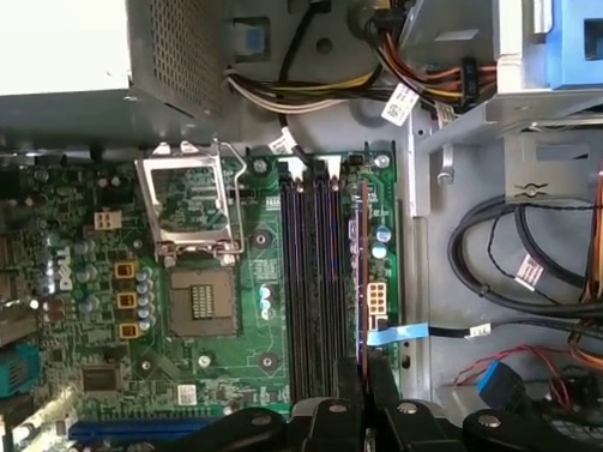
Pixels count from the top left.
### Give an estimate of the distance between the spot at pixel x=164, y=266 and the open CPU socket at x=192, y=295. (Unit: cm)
2.4 centimeters

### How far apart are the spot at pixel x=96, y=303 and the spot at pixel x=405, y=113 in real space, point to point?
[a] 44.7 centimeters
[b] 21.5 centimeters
[b] 21.5 centimeters

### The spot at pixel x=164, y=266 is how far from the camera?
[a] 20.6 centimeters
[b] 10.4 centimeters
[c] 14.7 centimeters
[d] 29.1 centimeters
[d] 29.1 centimeters

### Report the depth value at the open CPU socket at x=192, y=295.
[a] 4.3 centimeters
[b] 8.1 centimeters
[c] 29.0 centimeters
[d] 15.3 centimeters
[c] 29.0 centimeters

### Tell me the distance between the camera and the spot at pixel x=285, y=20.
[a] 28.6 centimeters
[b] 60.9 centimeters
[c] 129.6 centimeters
[a] 28.6 centimeters

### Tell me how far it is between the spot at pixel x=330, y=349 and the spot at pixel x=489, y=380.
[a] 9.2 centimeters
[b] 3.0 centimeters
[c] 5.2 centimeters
[a] 9.2 centimeters

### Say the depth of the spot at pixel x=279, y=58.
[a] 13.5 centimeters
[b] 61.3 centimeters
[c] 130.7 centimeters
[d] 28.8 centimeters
[d] 28.8 centimeters

